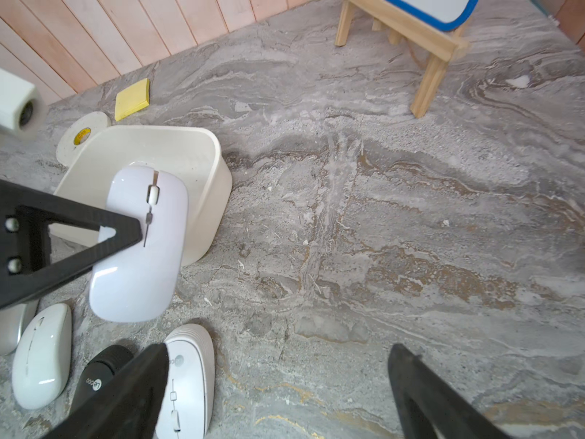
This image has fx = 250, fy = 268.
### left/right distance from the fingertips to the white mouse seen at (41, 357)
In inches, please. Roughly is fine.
11 inches left

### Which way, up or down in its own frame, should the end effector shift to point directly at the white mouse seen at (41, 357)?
Down

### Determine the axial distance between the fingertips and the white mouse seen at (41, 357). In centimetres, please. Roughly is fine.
About 12 centimetres

